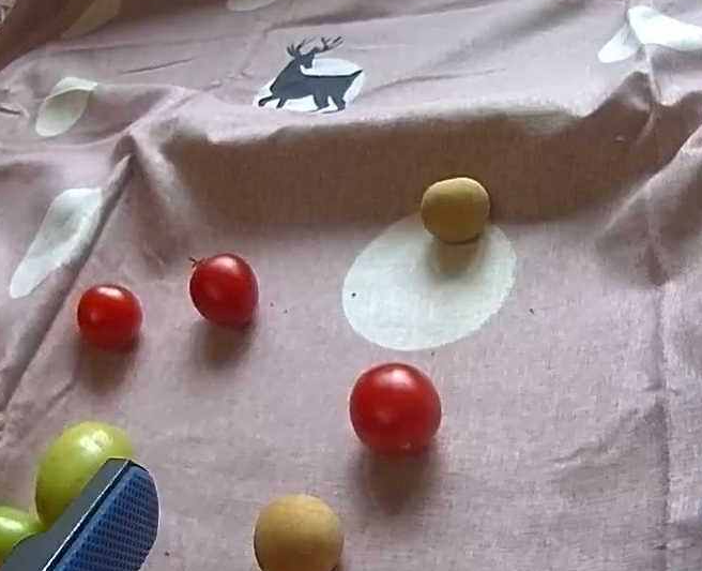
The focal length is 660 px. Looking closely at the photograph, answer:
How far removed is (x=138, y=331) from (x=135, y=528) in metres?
0.18

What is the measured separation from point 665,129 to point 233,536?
0.717ft

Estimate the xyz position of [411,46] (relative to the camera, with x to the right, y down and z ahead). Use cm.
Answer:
(3.4, -14.2, 37.3)

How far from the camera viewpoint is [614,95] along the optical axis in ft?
0.80

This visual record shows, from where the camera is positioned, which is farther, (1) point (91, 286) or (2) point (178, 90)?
(2) point (178, 90)

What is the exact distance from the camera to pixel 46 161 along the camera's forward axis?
1.231 feet

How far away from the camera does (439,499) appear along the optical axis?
191 mm

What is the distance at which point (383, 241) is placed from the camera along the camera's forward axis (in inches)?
10.81

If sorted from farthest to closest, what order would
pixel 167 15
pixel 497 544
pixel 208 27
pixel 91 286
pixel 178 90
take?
pixel 167 15 → pixel 208 27 → pixel 178 90 → pixel 91 286 → pixel 497 544

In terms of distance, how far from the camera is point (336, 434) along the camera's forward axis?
0.717 ft

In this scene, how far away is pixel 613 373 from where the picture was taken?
0.20 meters

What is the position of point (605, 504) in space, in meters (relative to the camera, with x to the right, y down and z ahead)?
(0.069, 0.062, 0.167)

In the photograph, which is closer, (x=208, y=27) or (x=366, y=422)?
(x=366, y=422)

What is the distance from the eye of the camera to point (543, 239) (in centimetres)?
25.0

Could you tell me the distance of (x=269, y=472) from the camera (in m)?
0.21

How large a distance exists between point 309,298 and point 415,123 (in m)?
0.09

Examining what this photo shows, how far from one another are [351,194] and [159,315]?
0.326ft

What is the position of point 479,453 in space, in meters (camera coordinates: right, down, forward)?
(0.039, 0.052, 0.198)

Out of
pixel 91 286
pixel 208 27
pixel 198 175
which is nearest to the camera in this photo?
pixel 91 286

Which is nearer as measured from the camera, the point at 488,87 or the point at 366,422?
the point at 366,422

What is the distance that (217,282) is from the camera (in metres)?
0.26

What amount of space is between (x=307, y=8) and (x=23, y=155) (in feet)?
0.73

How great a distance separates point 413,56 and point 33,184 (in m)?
0.24
